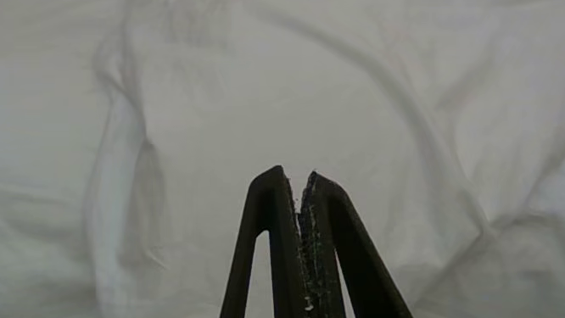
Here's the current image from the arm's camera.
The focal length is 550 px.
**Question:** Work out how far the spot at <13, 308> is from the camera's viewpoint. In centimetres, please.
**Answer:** 40.0 cm.

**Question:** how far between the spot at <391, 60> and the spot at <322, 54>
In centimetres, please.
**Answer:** 5.0 cm.

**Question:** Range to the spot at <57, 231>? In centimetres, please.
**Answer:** 40.3 cm.

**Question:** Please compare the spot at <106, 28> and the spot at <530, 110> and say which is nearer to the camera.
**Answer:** The spot at <530, 110>.

